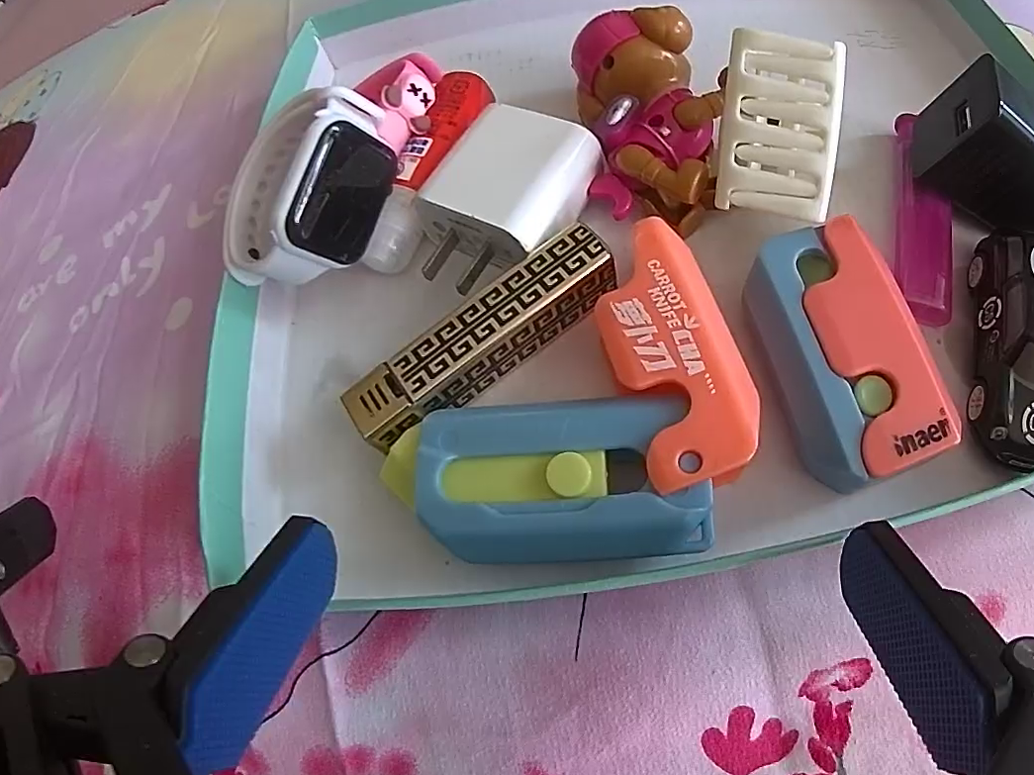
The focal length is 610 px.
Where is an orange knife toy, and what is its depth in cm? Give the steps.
Position in the image: (677, 359)
Edge pixels: (479, 560), (729, 334)
Apparent span = √((729 - 479)² + (560 - 334)²) = 337 px
Physical span ≈ 8.0 cm
Distance = focal length × physical span / apparent span = 610 × 8.0 / 337 = 14.5 cm
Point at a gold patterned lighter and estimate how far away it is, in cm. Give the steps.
Position in the image: (484, 339)
Edge pixels: (357, 432), (609, 249)
Apparent span = √((609 - 357)² + (432 - 249)²) = 311 px
Physical span ≈ 8.0 cm
Distance = focal length × physical span / apparent span = 610 × 8.0 / 311 = 15.7 cm
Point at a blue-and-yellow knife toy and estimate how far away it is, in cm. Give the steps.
Position in the image: (563, 488)
Edge pixels: (477, 561), (730, 334)
Apparent span = √((730 - 477)² + (561 - 334)²) = 340 px
Physical span ≈ 8.1 cm
Distance = focal length × physical span / apparent span = 610 × 8.1 / 340 = 14.5 cm
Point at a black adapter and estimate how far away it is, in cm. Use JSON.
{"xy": [1003, 146], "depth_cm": 13.7}
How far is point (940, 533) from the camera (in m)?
0.133
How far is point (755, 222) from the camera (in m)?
0.180
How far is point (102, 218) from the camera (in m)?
0.226
